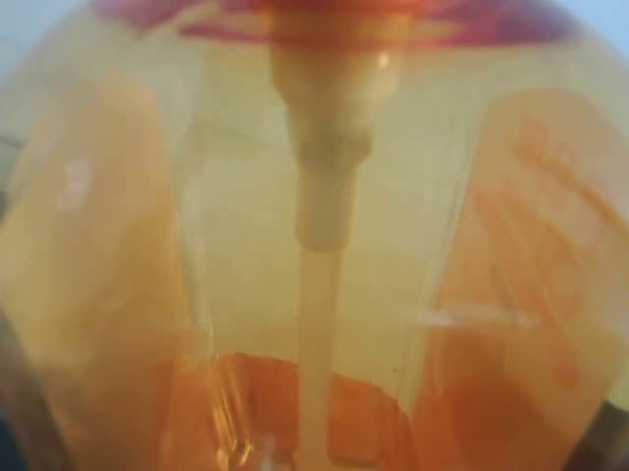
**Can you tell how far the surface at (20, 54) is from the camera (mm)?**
The camera is 452 millimeters from the surface at (20, 54).

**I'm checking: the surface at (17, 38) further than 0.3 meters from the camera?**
yep

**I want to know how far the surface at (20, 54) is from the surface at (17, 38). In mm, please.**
~14 millimeters

